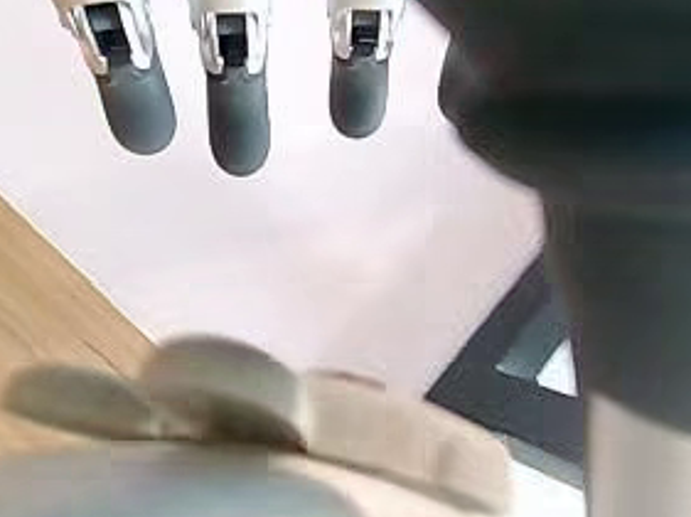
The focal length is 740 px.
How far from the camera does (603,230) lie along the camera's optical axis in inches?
2.45

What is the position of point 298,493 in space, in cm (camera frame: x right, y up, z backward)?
(-0.6, -2.8, -8.8)

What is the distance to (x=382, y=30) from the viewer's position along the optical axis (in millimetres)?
162

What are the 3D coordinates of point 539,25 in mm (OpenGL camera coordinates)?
(14, 17, -56)

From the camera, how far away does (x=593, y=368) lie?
2.85 inches

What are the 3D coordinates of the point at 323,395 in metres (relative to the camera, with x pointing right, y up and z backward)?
(-0.003, -0.019, -0.102)

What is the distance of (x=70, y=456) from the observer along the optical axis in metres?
0.093

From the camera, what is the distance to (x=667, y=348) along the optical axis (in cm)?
6.4

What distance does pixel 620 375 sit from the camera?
7.0 cm

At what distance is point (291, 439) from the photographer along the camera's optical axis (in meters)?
0.097

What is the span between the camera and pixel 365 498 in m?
0.095

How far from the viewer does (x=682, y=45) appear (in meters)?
0.052
